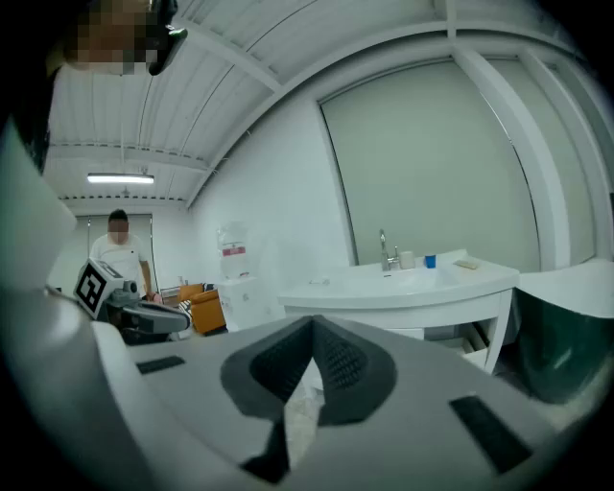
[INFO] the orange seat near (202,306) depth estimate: 1.66 m
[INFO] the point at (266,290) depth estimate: 1.58 m
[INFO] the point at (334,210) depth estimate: 1.07 m
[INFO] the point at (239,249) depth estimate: 1.15 m
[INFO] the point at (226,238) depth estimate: 1.11 m
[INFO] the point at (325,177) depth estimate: 1.09 m
